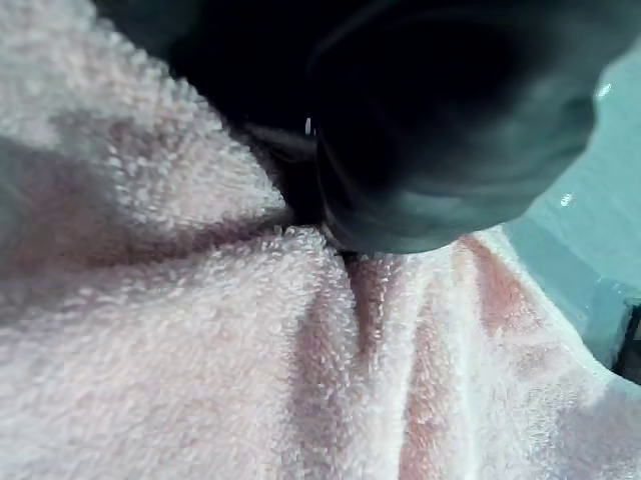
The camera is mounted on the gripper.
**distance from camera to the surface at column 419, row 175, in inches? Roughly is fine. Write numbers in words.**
Two inches.

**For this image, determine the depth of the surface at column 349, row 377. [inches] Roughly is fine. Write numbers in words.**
Three inches.

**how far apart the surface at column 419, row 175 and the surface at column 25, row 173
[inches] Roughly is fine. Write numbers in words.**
Three inches.

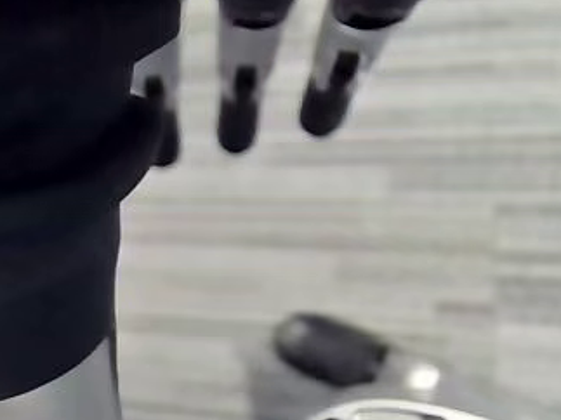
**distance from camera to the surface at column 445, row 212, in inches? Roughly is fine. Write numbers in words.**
Twenty-four inches.

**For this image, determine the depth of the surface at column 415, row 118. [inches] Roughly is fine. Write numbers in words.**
Twenty-five inches.

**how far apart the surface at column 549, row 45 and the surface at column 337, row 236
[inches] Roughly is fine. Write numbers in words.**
Twelve inches.

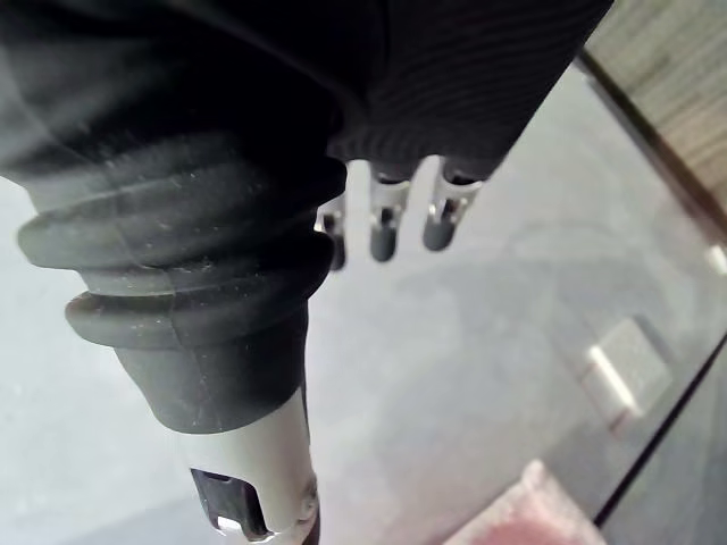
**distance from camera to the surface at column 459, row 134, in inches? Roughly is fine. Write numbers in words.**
Three inches.

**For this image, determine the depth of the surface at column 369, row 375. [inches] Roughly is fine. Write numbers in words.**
Twelve inches.

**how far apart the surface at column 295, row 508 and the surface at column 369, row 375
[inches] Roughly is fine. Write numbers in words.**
Eight inches.

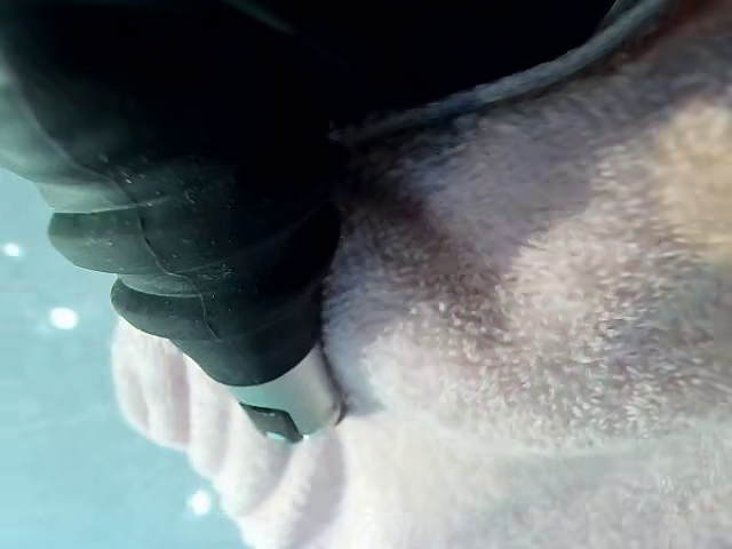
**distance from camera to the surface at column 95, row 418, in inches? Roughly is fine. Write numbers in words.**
Ten inches.

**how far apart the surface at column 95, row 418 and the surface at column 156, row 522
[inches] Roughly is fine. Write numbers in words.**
Four inches.

